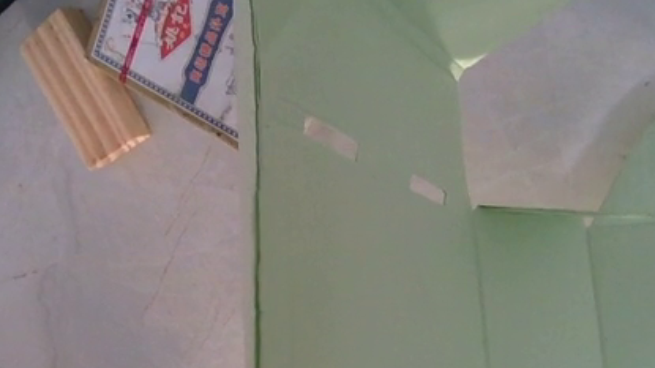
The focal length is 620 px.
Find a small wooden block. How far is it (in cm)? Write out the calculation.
Location: (97, 109)
Edge pixels: (45, 22), (122, 153)
Apparent size = √((122 - 45)² + (153 - 22)²) = 152 px
Actual size ≈ 6.1 cm
Depth = focal length · actual size / apparent size = 620 · 6.1 / 152 = 24.9 cm
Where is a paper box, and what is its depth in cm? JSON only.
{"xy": [597, 346], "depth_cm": 19.8}
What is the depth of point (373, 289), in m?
0.14
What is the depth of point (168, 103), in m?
0.24
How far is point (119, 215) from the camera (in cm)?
28.5
